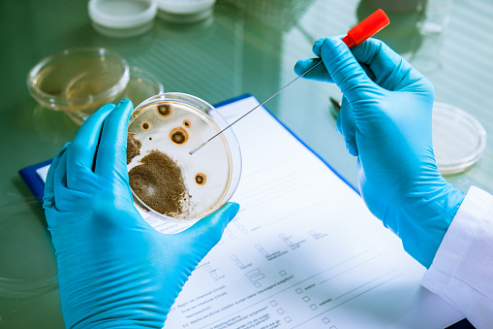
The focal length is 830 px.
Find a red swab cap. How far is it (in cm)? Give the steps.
Pixel: (366, 28)
Edges: (345, 43), (385, 15)
Apparent size = √((385 - 345)² + (43 - 15)²) = 49 px
Real size ≈ 3.5 cm
Depth = focal length × real size / apparent size = 830 × 3.5 / 49 = 59.3 cm
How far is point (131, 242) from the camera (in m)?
0.542
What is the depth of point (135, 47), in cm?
83.1
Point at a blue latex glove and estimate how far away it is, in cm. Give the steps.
Pixel: (389, 141)
Edges: (337, 38), (436, 251)
Apparent size = √((436 - 337)² + (251 - 38)²) = 235 px
Real size ≈ 16.7 cm
Depth = focal length × real size / apparent size = 830 × 16.7 / 235 = 59.0 cm
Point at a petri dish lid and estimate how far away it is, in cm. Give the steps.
Pixel: (78, 79)
Edges: (28, 86), (128, 71)
Apparent size = √((128 - 28)² + (86 - 71)²) = 101 px
Real size ≈ 9.3 cm
Depth = focal length × real size / apparent size = 830 × 9.3 / 101 = 76.4 cm
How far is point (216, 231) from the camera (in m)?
0.569
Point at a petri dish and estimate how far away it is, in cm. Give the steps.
Pixel: (175, 143)
Edges: (165, 93), (197, 219)
Apparent size = √((197 - 165)² + (219 - 93)²) = 130 px
Real size ≈ 8.9 cm
Depth = focal length × real size / apparent size = 830 × 8.9 / 130 = 56.8 cm
